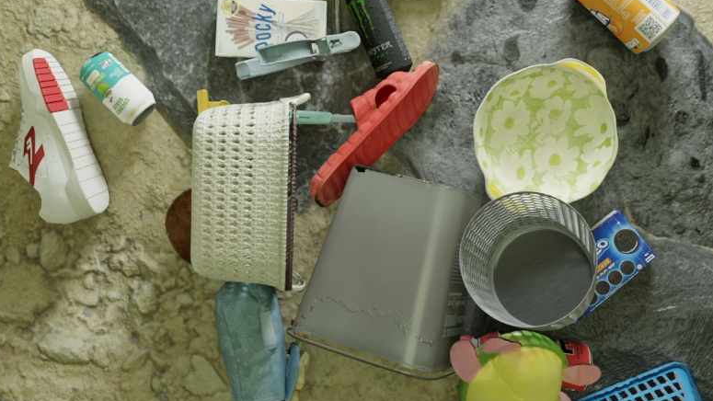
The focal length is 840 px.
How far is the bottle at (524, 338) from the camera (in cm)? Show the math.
Edge pixels: (459, 338), (599, 372)
Actual size across the line of sight ≈ 19.3 cm
Apparent size = √((599 − 459)² + (372 − 338)²) = 144 px
Distance from the camera = focal length × actual size / apparent size = 840 × 19.3 / 144 = 112.6 cm
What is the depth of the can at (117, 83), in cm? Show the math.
Edge pixels: (86, 60), (146, 117)
Actual size across the line of sight ≈ 11.2 cm
Apparent size = √((146 − 86)² + (117 − 60)²) = 83 px
Distance from the camera = focal length × actual size / apparent size = 840 × 11.2 / 83 = 113.3 cm
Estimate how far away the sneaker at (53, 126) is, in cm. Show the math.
Edge pixels: (23, 55), (78, 221)
Actual size across the line of sight ≈ 23.6 cm
Apparent size = √((78 − 23)² + (221 − 55)²) = 175 px
Distance from the camera = focal length × actual size / apparent size = 840 × 23.6 / 175 = 113.3 cm
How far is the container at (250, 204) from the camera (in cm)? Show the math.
Edge pixels: (253, 102), (248, 283)
Actual size across the line of sight ≈ 22.9 cm
Apparent size = √((253 − 248)² + (283 − 102)²) = 181 px
Distance from the camera = focal length × actual size / apparent size = 840 × 22.9 / 181 = 106.3 cm
